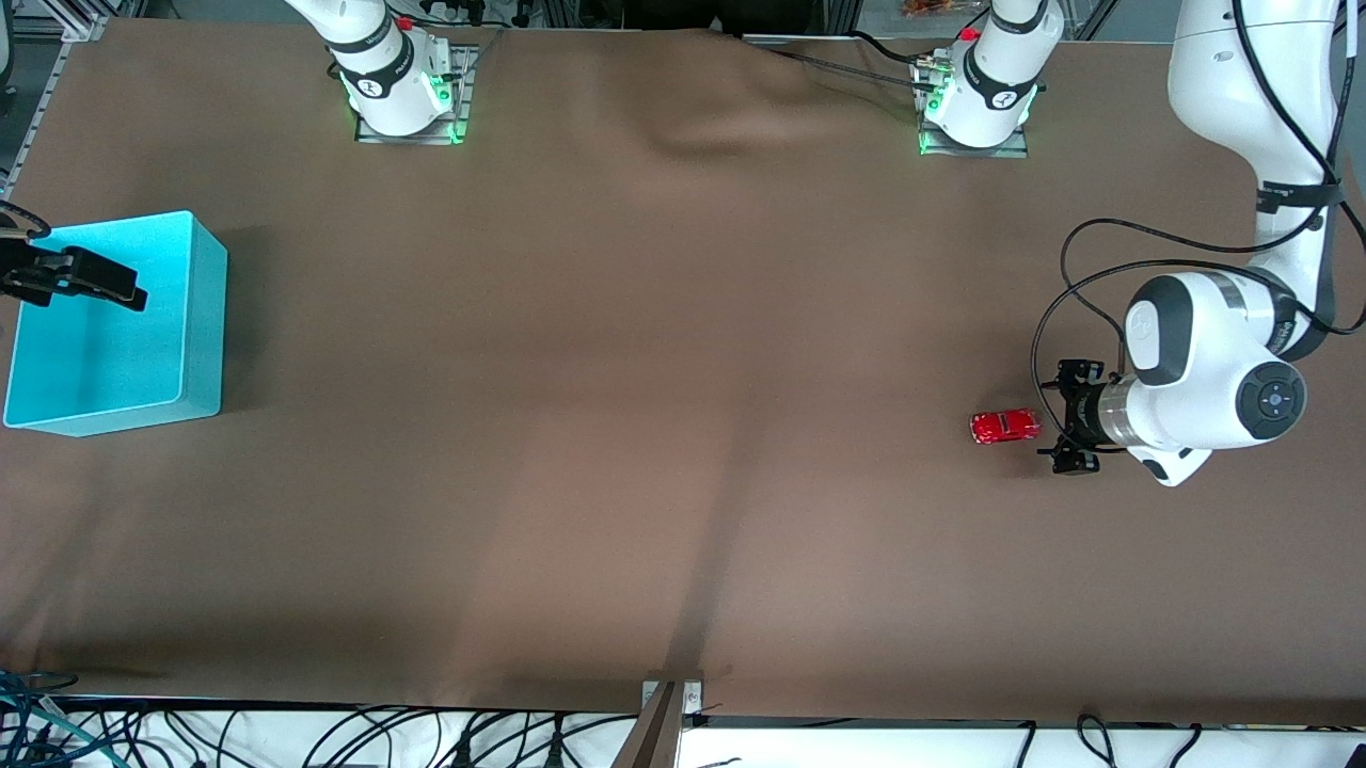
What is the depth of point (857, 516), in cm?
103.9
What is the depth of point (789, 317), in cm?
114.3
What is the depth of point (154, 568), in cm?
101.8
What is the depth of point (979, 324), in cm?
113.5
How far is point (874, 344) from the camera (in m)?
1.129
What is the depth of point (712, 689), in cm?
96.1
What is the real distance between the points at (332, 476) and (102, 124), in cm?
83.4
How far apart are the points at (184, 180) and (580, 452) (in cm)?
87.5
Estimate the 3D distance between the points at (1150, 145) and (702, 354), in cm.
89.4
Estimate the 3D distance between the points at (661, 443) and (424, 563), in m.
0.389
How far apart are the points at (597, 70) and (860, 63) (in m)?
0.491
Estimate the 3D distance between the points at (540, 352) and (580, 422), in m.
0.137
